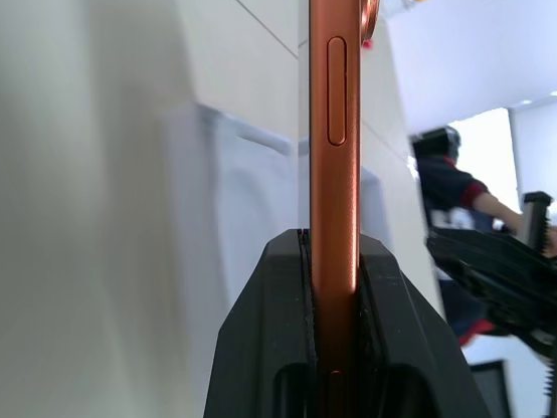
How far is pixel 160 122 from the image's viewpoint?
191mm

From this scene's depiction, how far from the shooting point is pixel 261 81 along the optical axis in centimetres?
28.3

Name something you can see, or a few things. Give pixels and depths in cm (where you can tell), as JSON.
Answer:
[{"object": "person", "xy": [453, 180]}, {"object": "phone", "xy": [335, 116], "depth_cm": 7.0}]

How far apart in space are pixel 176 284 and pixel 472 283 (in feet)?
0.43

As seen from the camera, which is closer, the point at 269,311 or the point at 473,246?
the point at 269,311

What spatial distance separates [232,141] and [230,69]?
0.05m

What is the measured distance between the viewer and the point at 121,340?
0.491 ft

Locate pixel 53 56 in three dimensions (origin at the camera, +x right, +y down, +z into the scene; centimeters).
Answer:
(-8.6, -5.8, 15.0)

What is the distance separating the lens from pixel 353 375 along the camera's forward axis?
69 millimetres

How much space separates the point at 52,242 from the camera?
135 mm

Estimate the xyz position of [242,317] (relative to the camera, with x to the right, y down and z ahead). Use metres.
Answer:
(-0.006, 0.018, 0.066)

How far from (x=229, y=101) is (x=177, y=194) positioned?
0.08 meters

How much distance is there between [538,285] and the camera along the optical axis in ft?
0.59

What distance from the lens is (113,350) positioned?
0.15 metres

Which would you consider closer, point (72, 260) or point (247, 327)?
point (247, 327)

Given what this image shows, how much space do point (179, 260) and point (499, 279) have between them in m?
0.14

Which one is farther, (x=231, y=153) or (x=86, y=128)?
(x=231, y=153)

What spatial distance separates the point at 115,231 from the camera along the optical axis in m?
0.16
